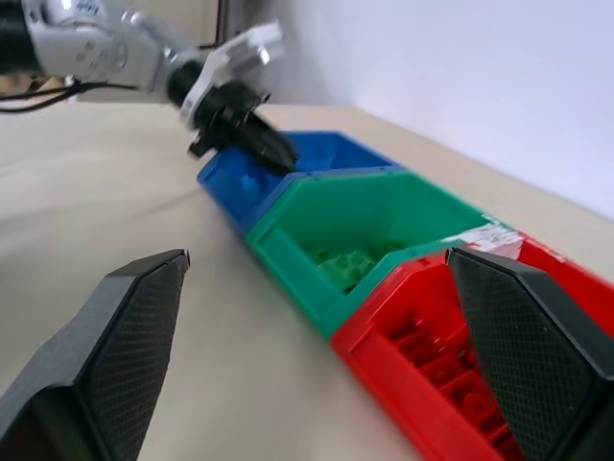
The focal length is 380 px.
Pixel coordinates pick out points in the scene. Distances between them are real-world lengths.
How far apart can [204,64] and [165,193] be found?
13.9 cm

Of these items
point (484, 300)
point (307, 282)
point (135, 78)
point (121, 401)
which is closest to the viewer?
point (121, 401)

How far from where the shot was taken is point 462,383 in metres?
0.202

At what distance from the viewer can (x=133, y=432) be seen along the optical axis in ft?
0.223

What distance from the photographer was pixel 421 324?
0.764ft

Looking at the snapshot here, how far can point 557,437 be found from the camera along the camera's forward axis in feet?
0.204

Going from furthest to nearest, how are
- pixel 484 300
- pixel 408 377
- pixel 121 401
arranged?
pixel 408 377, pixel 484 300, pixel 121 401

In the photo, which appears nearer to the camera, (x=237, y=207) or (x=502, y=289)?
(x=502, y=289)

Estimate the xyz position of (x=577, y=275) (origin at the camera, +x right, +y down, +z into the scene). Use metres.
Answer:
(0.190, 0.032, 0.258)

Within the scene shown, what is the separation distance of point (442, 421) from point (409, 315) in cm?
6.7

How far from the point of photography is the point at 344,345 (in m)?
0.217

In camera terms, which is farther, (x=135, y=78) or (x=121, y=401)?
(x=135, y=78)

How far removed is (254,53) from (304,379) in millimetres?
258

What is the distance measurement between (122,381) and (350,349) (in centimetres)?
16.6

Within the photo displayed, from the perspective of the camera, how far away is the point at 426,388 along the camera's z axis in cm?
18.8

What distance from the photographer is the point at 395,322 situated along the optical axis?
8.96 inches

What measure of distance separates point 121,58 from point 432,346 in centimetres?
32.1

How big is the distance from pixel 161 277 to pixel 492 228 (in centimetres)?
27.6

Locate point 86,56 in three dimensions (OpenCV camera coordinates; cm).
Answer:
(-16.9, -13.6, 29.7)

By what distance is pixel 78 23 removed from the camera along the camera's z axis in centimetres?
28.3

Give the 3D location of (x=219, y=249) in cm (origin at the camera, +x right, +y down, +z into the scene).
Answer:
(-7.1, 1.8, 32.7)

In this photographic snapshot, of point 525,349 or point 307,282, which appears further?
point 307,282

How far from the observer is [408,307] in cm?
23.0
